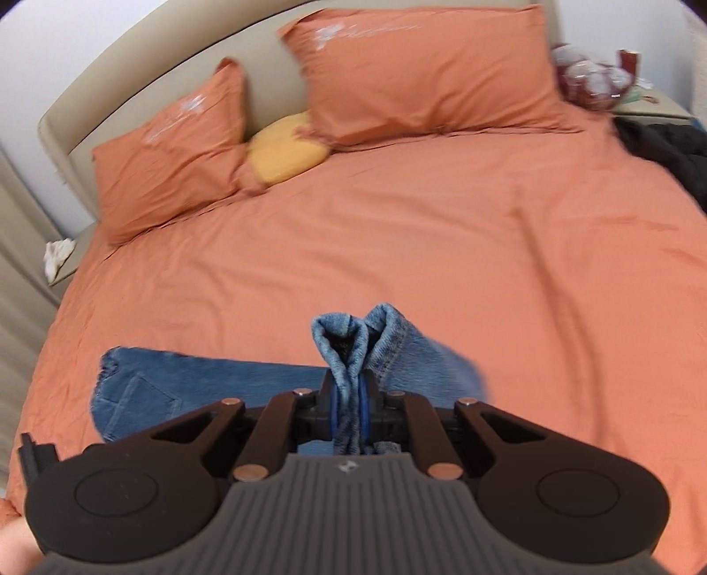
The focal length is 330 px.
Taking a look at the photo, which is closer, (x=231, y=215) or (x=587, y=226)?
(x=587, y=226)

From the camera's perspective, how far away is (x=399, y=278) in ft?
1.613

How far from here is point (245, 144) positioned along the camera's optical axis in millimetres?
783

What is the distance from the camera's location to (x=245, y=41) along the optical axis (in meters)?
0.680

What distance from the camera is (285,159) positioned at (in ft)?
2.433

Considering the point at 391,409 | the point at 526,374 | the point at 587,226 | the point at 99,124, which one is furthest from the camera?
the point at 99,124

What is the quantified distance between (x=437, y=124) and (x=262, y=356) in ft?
2.019

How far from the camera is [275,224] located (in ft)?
2.184

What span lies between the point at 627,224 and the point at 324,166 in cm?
65.6

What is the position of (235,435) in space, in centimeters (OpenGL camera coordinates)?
(-3.2, -3.7, -7.7)

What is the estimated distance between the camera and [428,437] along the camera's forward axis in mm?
69

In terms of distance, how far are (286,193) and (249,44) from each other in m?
0.500

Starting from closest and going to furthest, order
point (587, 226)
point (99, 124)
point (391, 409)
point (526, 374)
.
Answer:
point (391, 409)
point (526, 374)
point (587, 226)
point (99, 124)

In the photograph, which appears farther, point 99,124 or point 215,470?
point 99,124

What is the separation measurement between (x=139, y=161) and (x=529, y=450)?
104.6 centimetres

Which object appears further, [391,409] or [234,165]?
[234,165]

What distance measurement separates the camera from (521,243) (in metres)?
0.455

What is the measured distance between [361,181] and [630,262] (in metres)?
0.535

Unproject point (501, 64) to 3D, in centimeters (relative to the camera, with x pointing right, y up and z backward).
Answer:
(32.1, 51.6, -54.0)

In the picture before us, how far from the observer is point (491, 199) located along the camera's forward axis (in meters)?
0.521

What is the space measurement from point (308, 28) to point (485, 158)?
549mm

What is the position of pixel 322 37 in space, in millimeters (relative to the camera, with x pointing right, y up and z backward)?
(-84, 624, -606)

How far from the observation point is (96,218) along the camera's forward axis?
1099 millimetres
